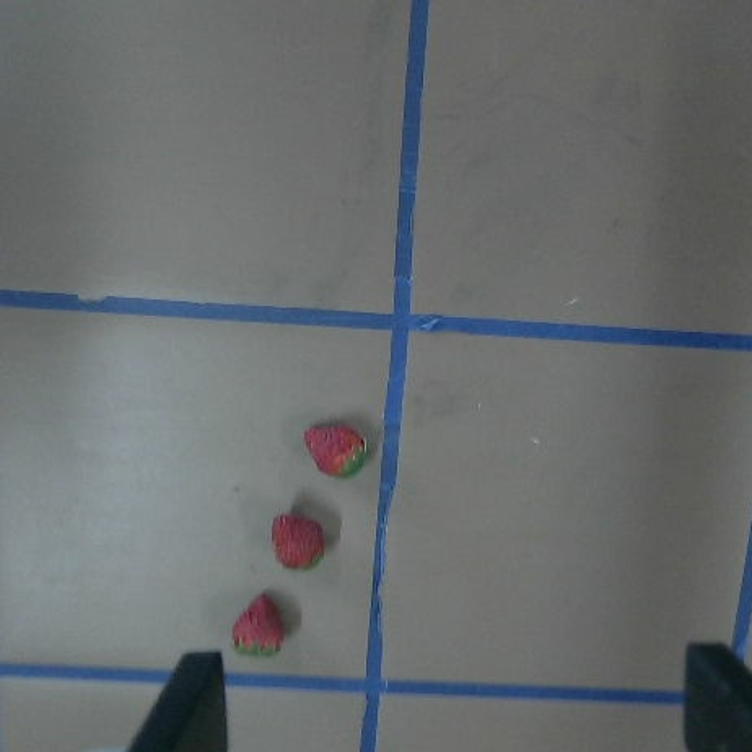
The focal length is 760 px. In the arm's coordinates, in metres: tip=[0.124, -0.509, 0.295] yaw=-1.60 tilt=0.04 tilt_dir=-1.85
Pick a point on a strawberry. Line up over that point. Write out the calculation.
Strawberry: pixel (257, 633)
Where the gripper would land: (398, 431)
Offset right in the picture ≈ -0.089 m
Offset up in the picture ≈ -0.119 m
Picture right, in the arm's axes = (cos(yaw), sin(yaw)) = (cos(-1.60), sin(-1.60)) = (-0.029, -1.000)
Picture up, in the arm's axes = (-sin(yaw), cos(yaw)) = (1.000, -0.029)
Move = offset right · picture right + offset up · picture up = -0.089 · (-0.029, -1.000) + (-0.119) · (1.000, -0.029) = (-0.116, 0.092) m
New position = tip + move = (0.124, -0.509) + (-0.116, 0.092) = (0.008, -0.417) m
Length of the move = √((-0.116)² + 0.092²) = 0.148 m
Lined up to begin with (within 0.02 m)? 0.148 ≥ 0.02, so no
